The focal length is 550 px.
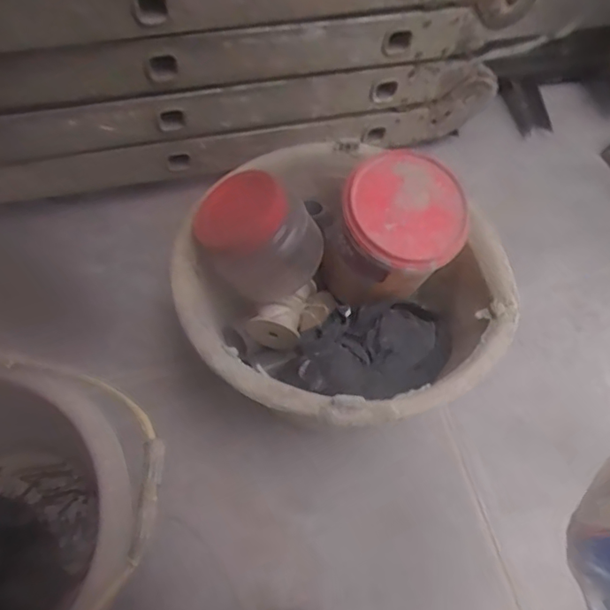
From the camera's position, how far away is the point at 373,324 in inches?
18.96

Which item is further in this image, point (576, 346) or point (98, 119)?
point (576, 346)

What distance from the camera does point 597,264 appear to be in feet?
2.487

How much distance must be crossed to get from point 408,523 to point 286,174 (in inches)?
15.04

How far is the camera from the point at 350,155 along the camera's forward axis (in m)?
0.547

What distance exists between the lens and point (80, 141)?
621mm

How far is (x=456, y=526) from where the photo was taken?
0.583 meters

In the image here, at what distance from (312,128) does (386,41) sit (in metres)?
0.138

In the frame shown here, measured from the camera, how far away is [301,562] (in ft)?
1.858

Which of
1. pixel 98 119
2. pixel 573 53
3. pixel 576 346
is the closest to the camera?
pixel 98 119

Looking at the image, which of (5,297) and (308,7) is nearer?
(308,7)

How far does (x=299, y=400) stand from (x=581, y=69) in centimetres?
80.3

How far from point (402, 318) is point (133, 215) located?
0.388m

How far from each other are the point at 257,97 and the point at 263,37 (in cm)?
8.3

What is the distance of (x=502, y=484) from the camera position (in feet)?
1.976

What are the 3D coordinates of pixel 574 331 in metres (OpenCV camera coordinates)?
(0.342, 0.033, 0.701)

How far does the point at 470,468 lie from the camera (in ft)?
1.984

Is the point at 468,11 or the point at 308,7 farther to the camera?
the point at 468,11

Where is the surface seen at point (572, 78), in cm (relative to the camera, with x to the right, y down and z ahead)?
(42.8, -36.3, 88.4)

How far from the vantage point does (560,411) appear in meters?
0.642

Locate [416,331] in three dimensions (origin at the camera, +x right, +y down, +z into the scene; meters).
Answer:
(0.101, 0.024, 0.500)

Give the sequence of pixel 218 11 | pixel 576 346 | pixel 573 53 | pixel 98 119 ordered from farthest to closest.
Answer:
pixel 573 53 > pixel 576 346 > pixel 98 119 > pixel 218 11

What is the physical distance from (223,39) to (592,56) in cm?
66.4
